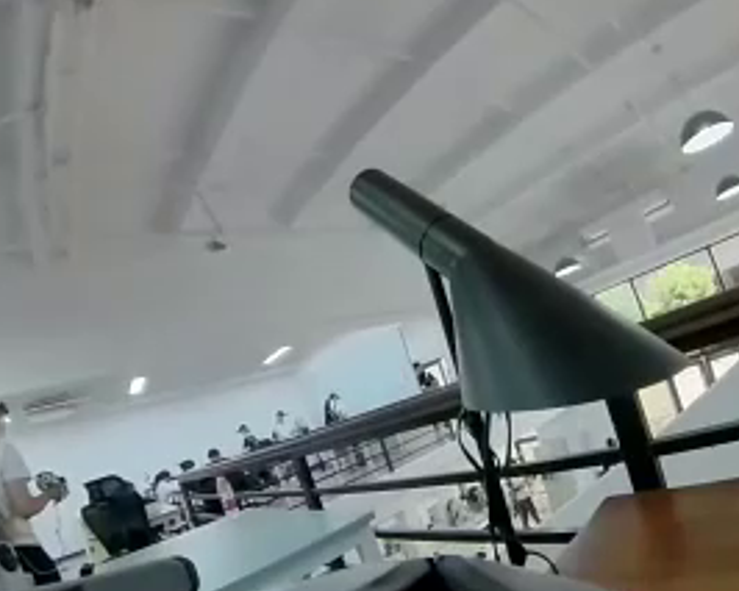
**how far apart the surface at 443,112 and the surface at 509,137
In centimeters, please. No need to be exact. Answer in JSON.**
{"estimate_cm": 109}

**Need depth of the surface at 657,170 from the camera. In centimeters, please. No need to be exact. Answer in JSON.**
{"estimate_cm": 594}

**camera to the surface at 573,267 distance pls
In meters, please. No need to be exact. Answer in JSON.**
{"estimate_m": 7.34}

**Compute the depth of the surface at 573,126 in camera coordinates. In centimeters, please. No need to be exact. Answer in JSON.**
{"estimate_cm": 525}

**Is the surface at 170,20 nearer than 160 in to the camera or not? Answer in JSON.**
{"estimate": true}

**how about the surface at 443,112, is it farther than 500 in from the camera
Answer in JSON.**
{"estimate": false}

